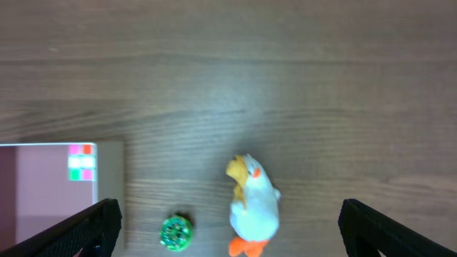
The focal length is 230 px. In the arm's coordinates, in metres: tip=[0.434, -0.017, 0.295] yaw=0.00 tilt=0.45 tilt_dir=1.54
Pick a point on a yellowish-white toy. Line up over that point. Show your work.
Yellowish-white toy: at (254, 213)
Going straight down, the gripper lands at: (224, 151)
Gap right in the picture ≈ 0.043 m
Gap up in the picture ≈ -0.082 m
Picture right, in the arm's axes = (cos(yaw), sin(yaw)) = (cos(0.00), sin(0.00)) = (1.000, 0.000)
Picture up, in the arm's axes = (-sin(yaw), cos(yaw)) = (0.000, 1.000)
Move = gap right × picture right + gap up × picture up = 0.043 × (1.000, 0.000) + (-0.082) × (0.000, 1.000) = (0.043, -0.082) m
Target = tip + move = (0.434, -0.017) + (0.043, -0.082) = (0.477, -0.099) m
Length of the move = √(0.043² + (-0.082)²) = 0.093 m
Lined up before the move (within 0.02 m)? 0.093 ≥ 0.02, so no
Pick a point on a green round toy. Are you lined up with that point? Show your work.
Green round toy: at (176, 232)
Going straight down, the gripper lands at: (224, 151)
Gap right in the picture ≈ -0.074 m
Gap up in the picture ≈ -0.125 m
Picture right, in the arm's axes = (cos(yaw), sin(yaw)) = (cos(0.00), sin(0.00)) = (1.000, 0.000)
Picture up, in the arm's axes = (-sin(yaw), cos(yaw)) = (0.000, 1.000)
Move = gap right × picture right + gap up × picture up = -0.074 × (1.000, 0.000) + (-0.125) × (0.000, 1.000) = (-0.074, -0.125) m
Target = tip + move = (0.434, -0.017) + (-0.074, -0.125) = (0.360, -0.142) m
Length of the move = √((-0.074)² + (-0.125)²) = 0.145 m
Lined up (within 0.02 m)? 0.145 ≥ 0.02, so no
